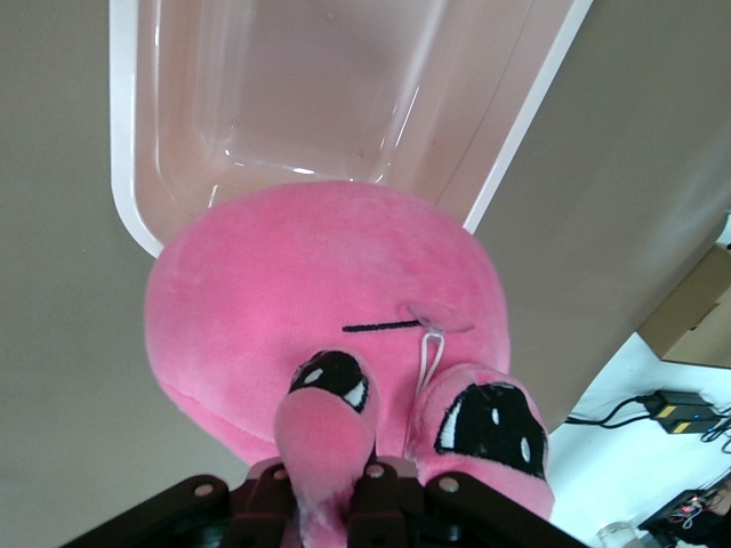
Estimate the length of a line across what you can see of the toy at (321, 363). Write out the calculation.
Physical size ≈ 16.1 cm
Endpoints: (161, 386), (507, 338)
Size in the image = sqrt((507 - 161)^2 + (386 - 338)^2) = 349 px
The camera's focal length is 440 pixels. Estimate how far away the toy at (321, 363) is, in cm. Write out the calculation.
Distance from the camera = focal length * physical size / size in the image = 440 * 16.1 / 349 = 20.3 cm
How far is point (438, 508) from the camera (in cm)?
10.5
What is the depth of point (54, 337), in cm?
47.9
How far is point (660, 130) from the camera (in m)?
0.466
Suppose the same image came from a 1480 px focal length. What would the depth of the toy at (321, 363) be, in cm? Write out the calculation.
Distance from the camera = focal length * physical size / size in the image = 1480 * 16.1 / 349 = 68.3 cm
